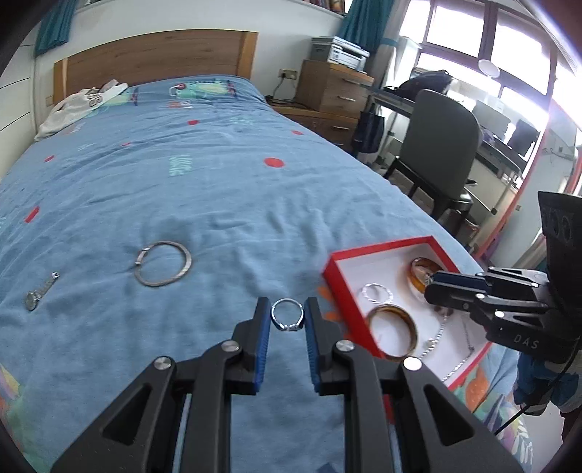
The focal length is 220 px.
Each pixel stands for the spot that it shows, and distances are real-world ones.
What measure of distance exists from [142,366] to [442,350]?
1.115 feet

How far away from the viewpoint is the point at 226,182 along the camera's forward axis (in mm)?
372

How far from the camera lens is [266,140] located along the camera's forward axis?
568 mm

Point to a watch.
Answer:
(39, 291)

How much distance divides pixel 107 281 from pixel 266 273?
7.56 inches

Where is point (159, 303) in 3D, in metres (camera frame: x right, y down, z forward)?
(-0.130, 0.059, 0.194)

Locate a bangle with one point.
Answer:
[163,264]

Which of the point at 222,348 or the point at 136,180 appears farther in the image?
the point at 136,180

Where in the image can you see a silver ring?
(287, 315)

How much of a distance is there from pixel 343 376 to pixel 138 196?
0.371 metres

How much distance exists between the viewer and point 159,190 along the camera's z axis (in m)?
0.320

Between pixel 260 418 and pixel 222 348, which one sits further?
pixel 260 418

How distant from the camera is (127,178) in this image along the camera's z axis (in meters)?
0.327

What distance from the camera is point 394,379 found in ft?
0.203

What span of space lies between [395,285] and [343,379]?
0.247 m

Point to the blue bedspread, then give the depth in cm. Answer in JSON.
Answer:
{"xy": [218, 189], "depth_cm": 35.1}

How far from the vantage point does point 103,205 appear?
0.867ft

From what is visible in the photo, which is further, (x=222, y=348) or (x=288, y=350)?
(x=288, y=350)

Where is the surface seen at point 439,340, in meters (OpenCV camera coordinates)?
(0.201, 0.126, 0.226)

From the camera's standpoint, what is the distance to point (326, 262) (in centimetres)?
27.6

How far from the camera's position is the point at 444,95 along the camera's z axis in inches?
25.19
